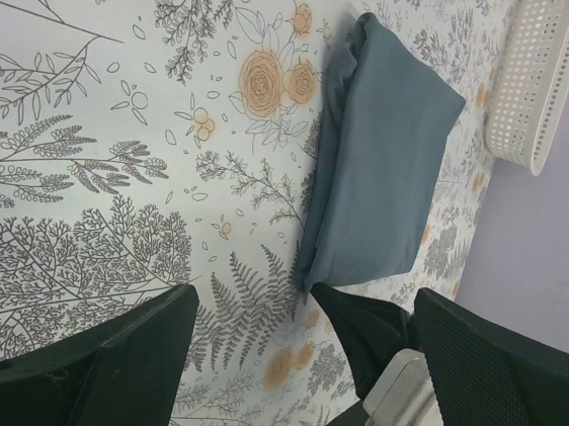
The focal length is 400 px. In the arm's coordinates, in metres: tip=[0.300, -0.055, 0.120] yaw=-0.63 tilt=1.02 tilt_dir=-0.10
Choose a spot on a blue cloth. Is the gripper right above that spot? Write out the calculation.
Blue cloth: pixel (391, 113)
Going straight down, the gripper lands at: (138, 230)
Error right in the image ≈ 0.227 m
Error up in the image ≈ 0.039 m
Image right, in the arm's axes = (cos(yaw), sin(yaw)) = (cos(-0.63), sin(-0.63)) = (0.808, -0.589)
Image up, in the arm's axes = (-sin(yaw), cos(yaw)) = (0.589, 0.808)
Move = error right * image right + error up * image up = 0.227 * (0.808, -0.589) + 0.039 * (0.589, 0.808) = (0.206, -0.102) m
Goal = tip + move = (0.300, -0.055) + (0.206, -0.102) = (0.506, -0.157) m
Length of the move = sqrt(0.206^2 + (-0.102)^2) = 0.230 m
Lined up (within 0.02 m)? 0.230 >= 0.02, so no
